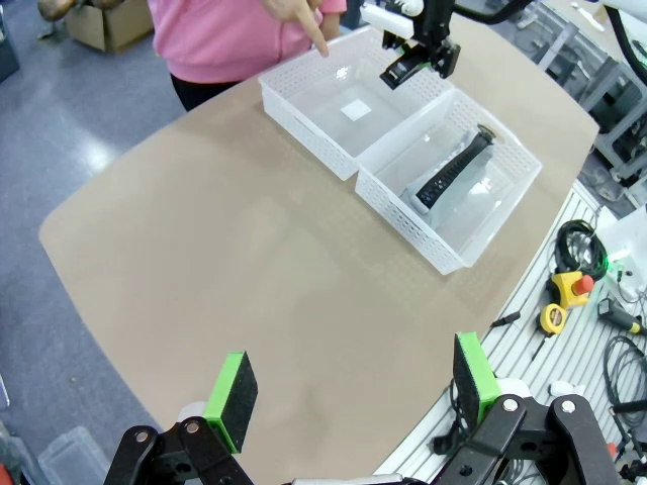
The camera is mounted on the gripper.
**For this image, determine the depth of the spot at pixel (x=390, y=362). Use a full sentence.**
The range from the camera to the spot at pixel (x=390, y=362) is 0.48 meters.

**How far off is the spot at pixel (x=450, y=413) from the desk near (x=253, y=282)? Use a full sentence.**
The direct distance between the desk near (x=253, y=282) and the spot at pixel (x=450, y=413) works out to 0.42 meters.

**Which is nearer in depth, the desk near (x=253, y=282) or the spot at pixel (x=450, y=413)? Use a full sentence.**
Of the desk near (x=253, y=282) and the spot at pixel (x=450, y=413), the lower depth value goes to the desk near (x=253, y=282).

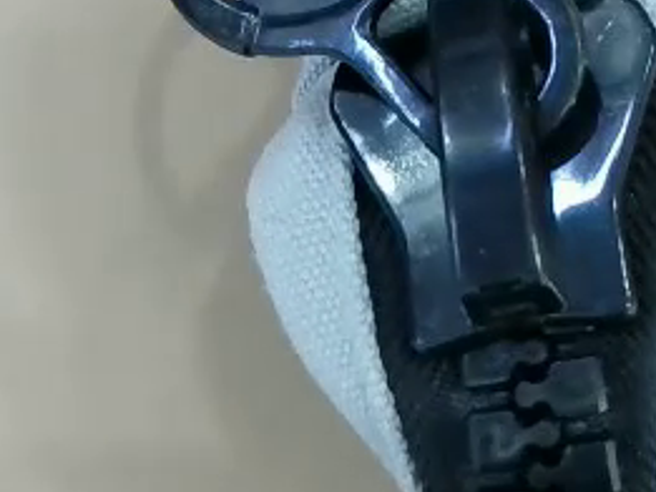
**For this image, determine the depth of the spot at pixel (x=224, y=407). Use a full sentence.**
The range from the camera to the spot at pixel (x=224, y=407) is 0.20 meters.

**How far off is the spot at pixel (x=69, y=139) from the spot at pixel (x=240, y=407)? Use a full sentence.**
The direct distance between the spot at pixel (x=240, y=407) and the spot at pixel (x=69, y=139) works out to 0.07 meters.

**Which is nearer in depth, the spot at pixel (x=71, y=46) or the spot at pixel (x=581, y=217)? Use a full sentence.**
Of the spot at pixel (x=71, y=46) and the spot at pixel (x=581, y=217), the lower depth value goes to the spot at pixel (x=581, y=217).

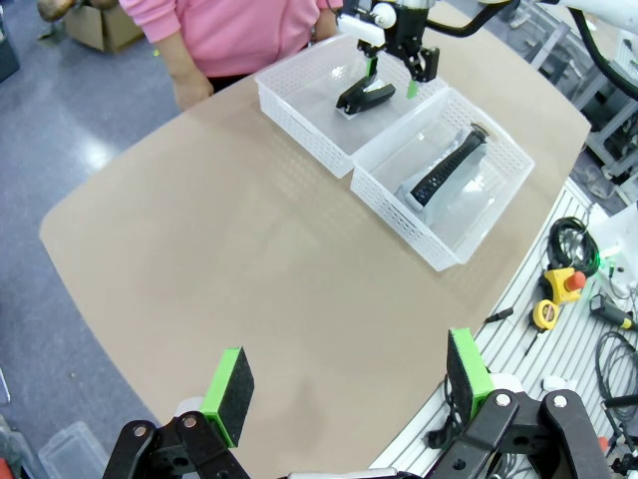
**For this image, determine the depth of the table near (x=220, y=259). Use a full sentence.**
The range from the camera to the table near (x=220, y=259) is 0.49 meters.

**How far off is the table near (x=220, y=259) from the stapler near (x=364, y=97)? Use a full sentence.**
The direct distance between the stapler near (x=364, y=97) and the table near (x=220, y=259) works out to 0.38 meters.

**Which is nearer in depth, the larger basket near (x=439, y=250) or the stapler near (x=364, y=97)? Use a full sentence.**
Of the larger basket near (x=439, y=250) and the stapler near (x=364, y=97), the lower depth value goes to the larger basket.

